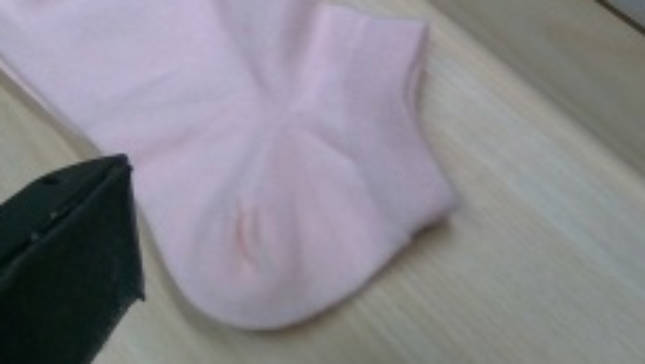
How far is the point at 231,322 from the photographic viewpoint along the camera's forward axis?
0.530ft

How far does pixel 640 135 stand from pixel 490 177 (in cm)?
4.7

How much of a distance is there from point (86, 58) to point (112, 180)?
0.138m

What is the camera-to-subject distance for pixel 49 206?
0.075 metres

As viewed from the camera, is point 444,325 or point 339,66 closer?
point 444,325

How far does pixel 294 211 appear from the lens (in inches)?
6.81

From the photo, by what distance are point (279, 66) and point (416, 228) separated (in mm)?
69

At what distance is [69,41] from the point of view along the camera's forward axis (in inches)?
8.23

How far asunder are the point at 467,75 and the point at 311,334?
0.089 metres

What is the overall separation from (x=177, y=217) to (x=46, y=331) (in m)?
0.107

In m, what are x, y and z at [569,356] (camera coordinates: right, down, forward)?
(0.060, 0.043, 0.148)

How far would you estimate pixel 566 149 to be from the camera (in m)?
0.171

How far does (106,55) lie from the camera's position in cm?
20.5

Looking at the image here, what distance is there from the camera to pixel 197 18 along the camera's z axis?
207 millimetres

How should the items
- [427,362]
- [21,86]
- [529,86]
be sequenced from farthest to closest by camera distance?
[21,86], [529,86], [427,362]

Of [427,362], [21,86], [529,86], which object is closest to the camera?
[427,362]

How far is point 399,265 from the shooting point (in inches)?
6.41

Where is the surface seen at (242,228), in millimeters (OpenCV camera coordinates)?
(-21, 13, 172)

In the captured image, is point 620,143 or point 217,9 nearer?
point 620,143

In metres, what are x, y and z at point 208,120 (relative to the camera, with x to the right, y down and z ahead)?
(-0.034, -0.019, 0.189)

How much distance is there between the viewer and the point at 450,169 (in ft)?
0.567

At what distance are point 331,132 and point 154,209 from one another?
0.054 metres

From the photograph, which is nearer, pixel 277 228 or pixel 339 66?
pixel 277 228
